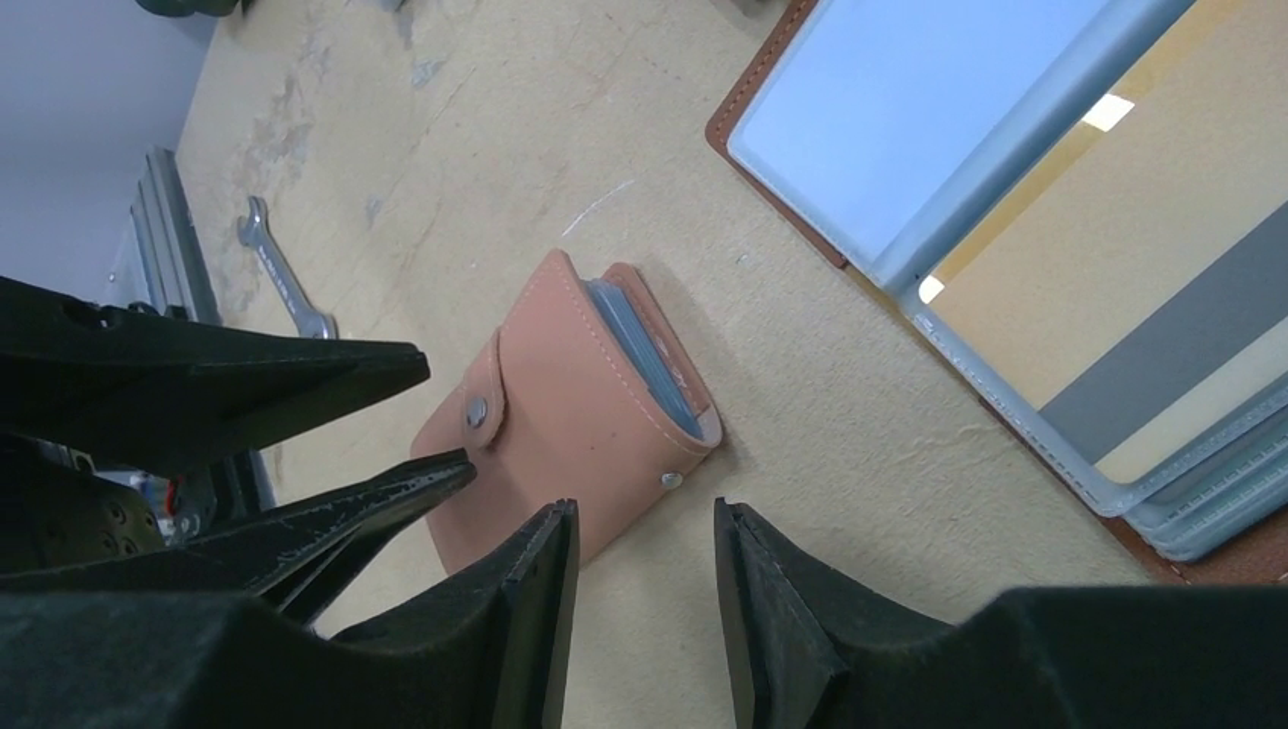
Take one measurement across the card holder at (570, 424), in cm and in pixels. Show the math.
Real size ≈ 7.0 cm
Edge pixels: (483, 351), (627, 525)
Apparent size = √((627 − 483)² + (525 − 351)²) = 226 px
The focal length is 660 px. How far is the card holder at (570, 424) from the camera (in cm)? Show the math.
Depth = focal length × real size ÷ apparent size = 660 × 7.0 ÷ 226 = 20.4 cm
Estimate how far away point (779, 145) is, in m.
0.17
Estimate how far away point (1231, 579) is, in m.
0.11
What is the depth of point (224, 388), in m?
0.15
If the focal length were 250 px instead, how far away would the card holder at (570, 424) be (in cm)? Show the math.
Depth = focal length × real size ÷ apparent size = 250 × 7.0 ÷ 226 = 7.7 cm
